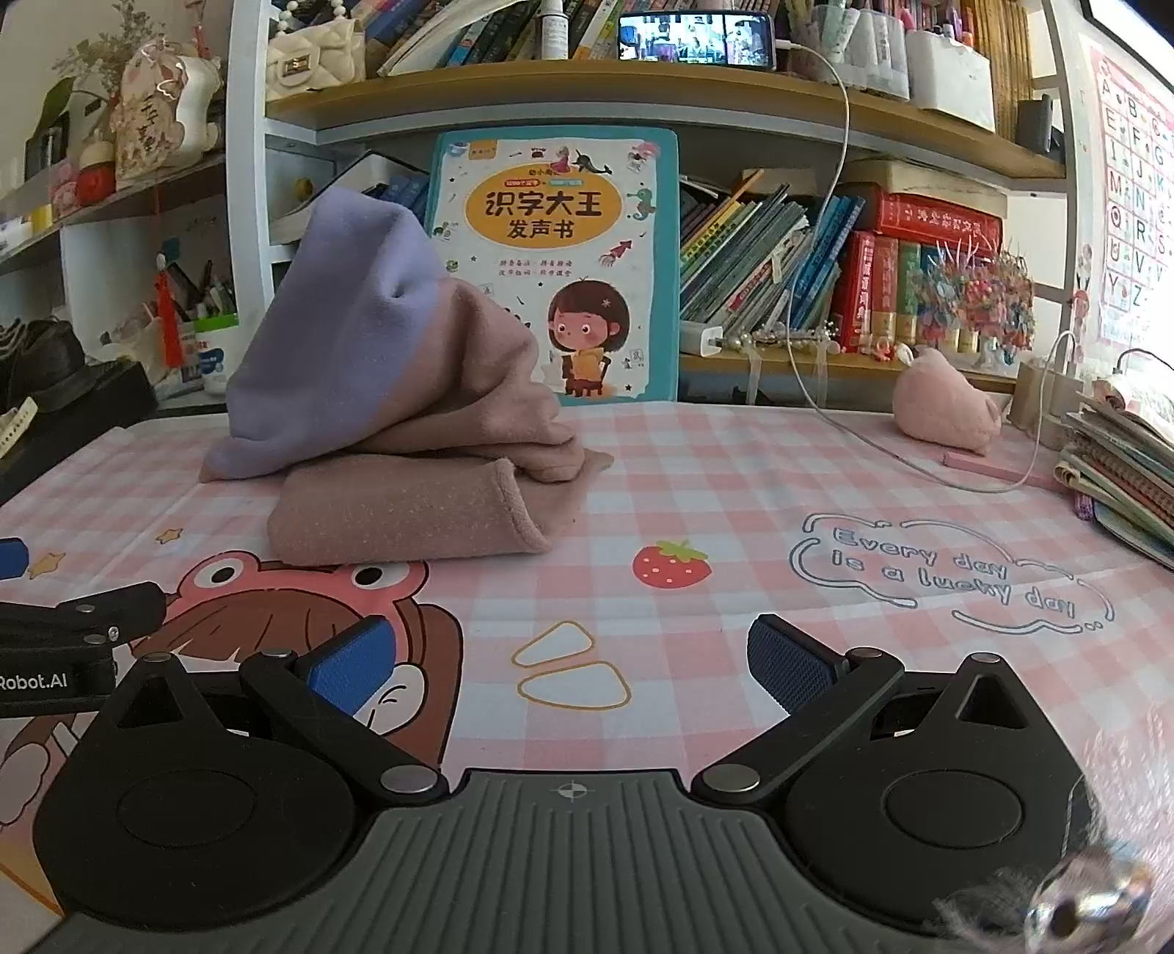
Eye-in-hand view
Input: teleop here, will the child @ column 588, row 319 fit between the pads at 0.049 m open? Reply YES or NO.
Output: NO
Input: Between the child @ column 588, row 319 and the lavender fleece garment @ column 381, row 379, which is further from where the shot was taken?
Output: the child
